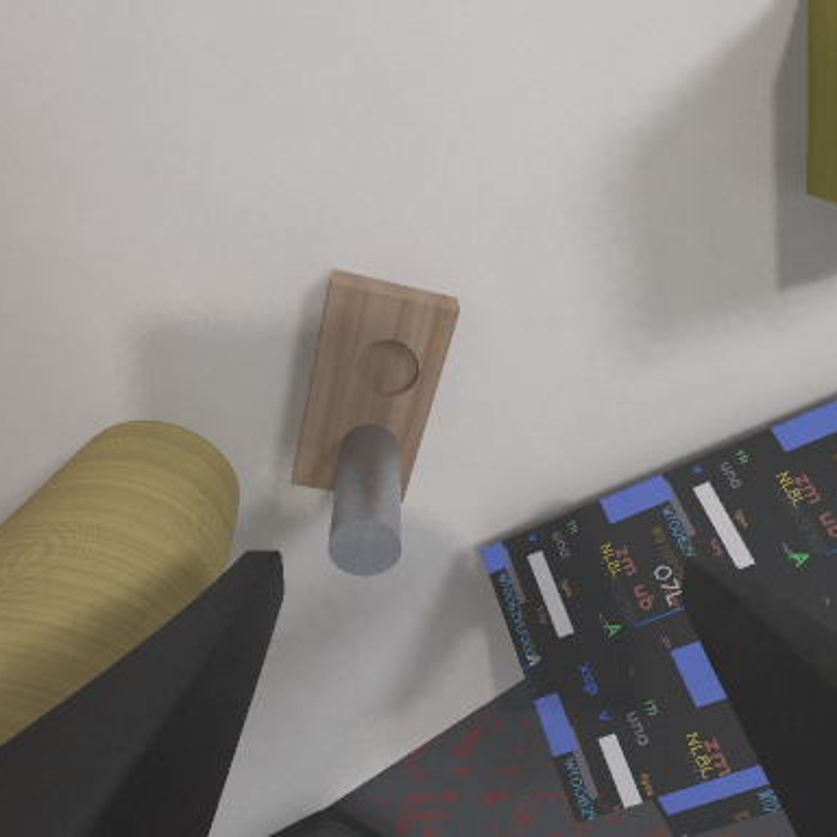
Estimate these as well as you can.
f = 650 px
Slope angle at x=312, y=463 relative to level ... 0°
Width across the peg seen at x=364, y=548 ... 1.7 centimetres
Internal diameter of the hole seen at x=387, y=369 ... 1.7 centimetres
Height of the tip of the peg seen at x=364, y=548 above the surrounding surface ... 4.3 centimetres
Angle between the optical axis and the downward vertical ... 30°
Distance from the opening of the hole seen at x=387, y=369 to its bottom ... 0.4 centimetres
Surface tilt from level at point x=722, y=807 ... 0°
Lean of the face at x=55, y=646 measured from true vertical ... 5°
